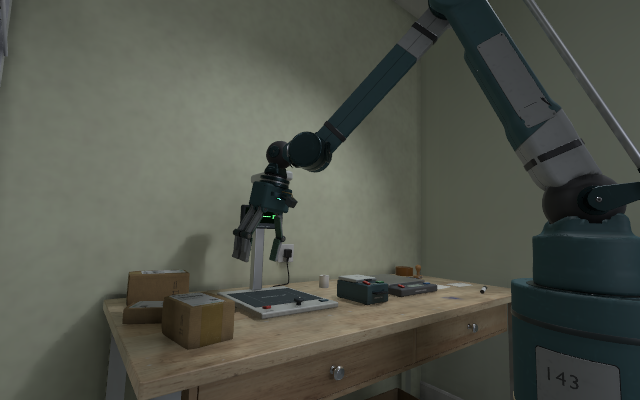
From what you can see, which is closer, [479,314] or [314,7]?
[479,314]

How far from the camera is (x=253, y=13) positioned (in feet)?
4.81

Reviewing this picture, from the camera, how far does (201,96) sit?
129.3cm

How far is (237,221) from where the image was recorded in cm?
135.7

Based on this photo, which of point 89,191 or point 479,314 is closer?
point 89,191

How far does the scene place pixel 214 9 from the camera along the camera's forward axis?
1350 mm

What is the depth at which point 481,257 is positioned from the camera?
1.84 m

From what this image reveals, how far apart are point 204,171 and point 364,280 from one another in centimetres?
76.0

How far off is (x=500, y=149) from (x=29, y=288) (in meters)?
2.15

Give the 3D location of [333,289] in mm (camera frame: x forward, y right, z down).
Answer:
(1364, 58, 385)

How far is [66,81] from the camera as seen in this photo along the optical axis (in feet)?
3.37

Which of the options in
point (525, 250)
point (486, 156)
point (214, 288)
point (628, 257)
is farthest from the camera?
point (486, 156)

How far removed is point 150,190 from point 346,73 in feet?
4.02

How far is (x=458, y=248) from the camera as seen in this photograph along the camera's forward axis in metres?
1.95

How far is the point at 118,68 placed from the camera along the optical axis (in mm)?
1118

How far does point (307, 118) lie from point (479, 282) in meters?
1.35

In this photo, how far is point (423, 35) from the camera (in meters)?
0.85

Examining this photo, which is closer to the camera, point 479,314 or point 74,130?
point 74,130

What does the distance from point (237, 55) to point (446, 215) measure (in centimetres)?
152.2

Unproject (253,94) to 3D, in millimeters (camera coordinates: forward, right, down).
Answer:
(1440, -302, -479)

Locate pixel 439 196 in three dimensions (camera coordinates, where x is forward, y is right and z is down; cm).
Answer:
(208.0, 78.4, -2.3)

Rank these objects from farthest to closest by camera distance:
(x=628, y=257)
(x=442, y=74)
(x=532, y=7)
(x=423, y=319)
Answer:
(x=442, y=74) → (x=423, y=319) → (x=532, y=7) → (x=628, y=257)

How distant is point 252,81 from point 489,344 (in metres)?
1.86
